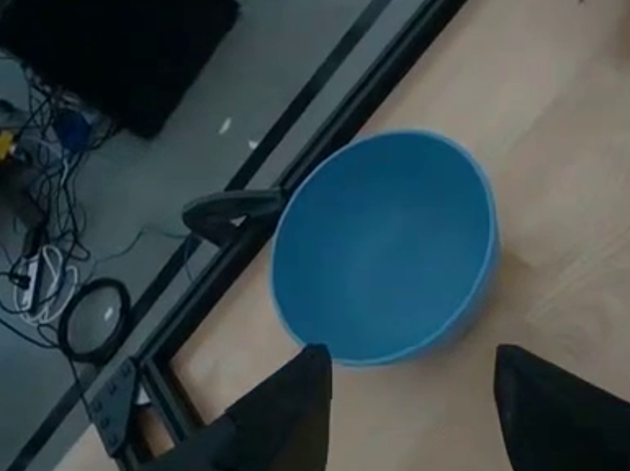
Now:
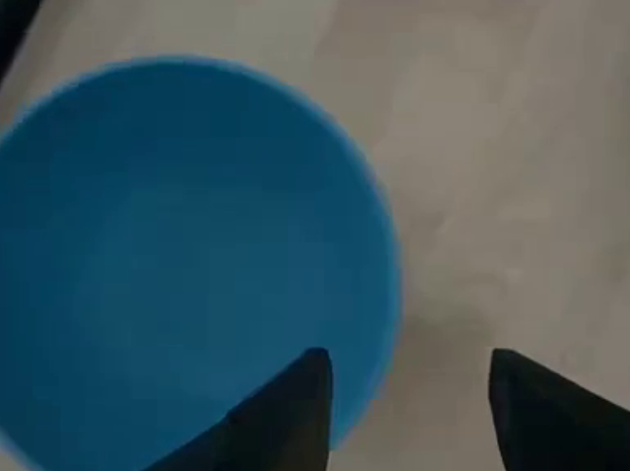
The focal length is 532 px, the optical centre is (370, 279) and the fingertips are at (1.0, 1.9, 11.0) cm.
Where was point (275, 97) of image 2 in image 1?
[461, 161]
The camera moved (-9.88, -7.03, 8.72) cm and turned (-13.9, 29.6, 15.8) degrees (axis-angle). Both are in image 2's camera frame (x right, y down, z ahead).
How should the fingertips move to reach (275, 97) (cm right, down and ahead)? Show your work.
In image 1: (461, 161)
Lens distortion: small
Corrected for the turn = (461, 161) rotated by (13.9, -29.6, -15.8) degrees = (111, 18)
Parallax in x = 111 − 275 = -164 px
Pixels from centre = 111 − 370 = -259 px
Depth = (focal length × move right − pixels from centre × move ahead) / parallax = (532 × (-9.88) − (-259) × 8.72) / (-164) = (-5256.16 − (-2258.48)) / (-164) = -2997.68 / (-164) = 18.3 cm
Right of the camera = (x − centre x) × depth / focal length = (275 − 370) × 18.3 / 532 = -3.3 cm
Down from the camera = (y − centre y) × depth / focal length = (97 − 279) × 18.3 / 532 = -6.3 cm
From the fingertips = (right, down, depth) − fingertips = (-3.3, -6.3, 18.3) − (1.0, 1.9, 11.0) = (-4.3, -8.2, 7.3) cm
If I closed now, would that point be between the fingertips? no
